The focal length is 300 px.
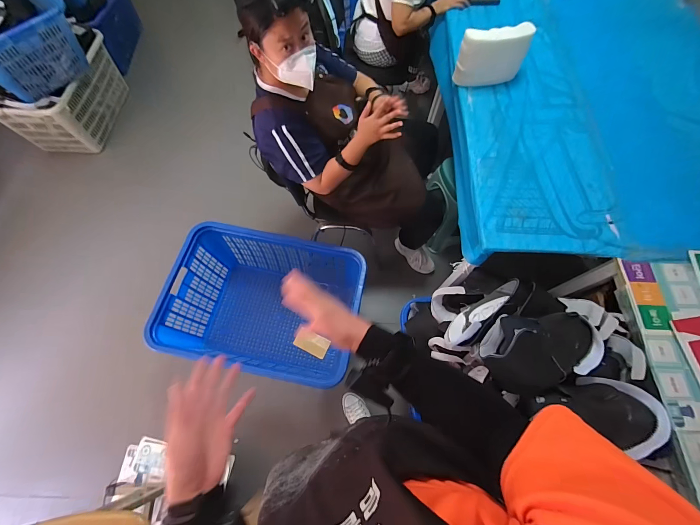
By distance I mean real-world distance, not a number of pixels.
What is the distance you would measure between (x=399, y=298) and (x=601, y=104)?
1.314m

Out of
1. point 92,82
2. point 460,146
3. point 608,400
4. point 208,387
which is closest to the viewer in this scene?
point 208,387

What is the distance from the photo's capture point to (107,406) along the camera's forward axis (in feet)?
5.397

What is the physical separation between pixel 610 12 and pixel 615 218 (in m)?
1.249

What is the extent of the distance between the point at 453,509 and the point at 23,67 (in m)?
2.494

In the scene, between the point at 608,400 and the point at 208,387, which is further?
the point at 608,400

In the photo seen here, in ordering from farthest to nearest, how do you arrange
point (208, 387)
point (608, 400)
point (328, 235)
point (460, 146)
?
point (328, 235) > point (460, 146) > point (608, 400) > point (208, 387)

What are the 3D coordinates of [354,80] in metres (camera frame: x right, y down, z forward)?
(0.014, -0.689, 1.134)

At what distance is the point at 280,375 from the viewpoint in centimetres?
120.7

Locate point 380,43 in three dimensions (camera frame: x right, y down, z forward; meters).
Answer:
(0.165, -1.210, 1.656)

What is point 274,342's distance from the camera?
1.576 m

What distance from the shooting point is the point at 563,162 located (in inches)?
42.86

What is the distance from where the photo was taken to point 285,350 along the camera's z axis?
1.559 m

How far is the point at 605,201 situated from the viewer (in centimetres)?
102.7

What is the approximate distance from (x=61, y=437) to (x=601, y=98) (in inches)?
115.97

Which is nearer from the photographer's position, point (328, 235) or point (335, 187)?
point (335, 187)

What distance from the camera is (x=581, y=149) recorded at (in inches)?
44.28

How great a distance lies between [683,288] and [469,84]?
1006 millimetres

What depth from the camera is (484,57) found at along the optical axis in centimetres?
110.7

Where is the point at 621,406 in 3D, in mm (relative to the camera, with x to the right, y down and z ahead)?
(566, 300, 628)

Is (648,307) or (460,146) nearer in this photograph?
(648,307)

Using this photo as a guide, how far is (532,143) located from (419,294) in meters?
0.980

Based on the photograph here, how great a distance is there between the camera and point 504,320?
2.474 feet
